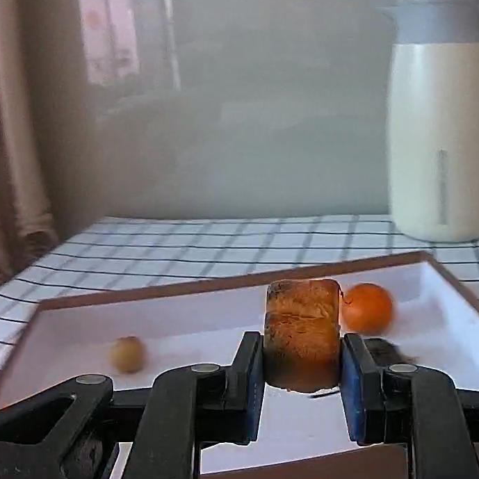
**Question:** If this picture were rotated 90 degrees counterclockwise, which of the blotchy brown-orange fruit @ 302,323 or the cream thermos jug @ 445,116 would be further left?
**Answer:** the cream thermos jug

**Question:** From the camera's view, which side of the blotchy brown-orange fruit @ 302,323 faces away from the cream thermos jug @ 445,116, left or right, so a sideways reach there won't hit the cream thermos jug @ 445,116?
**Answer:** left

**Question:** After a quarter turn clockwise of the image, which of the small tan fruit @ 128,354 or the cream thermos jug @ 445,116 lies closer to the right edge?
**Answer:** the cream thermos jug

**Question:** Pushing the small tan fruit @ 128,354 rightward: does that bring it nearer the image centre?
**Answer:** yes

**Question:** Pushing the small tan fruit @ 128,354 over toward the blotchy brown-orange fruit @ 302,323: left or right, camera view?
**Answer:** right

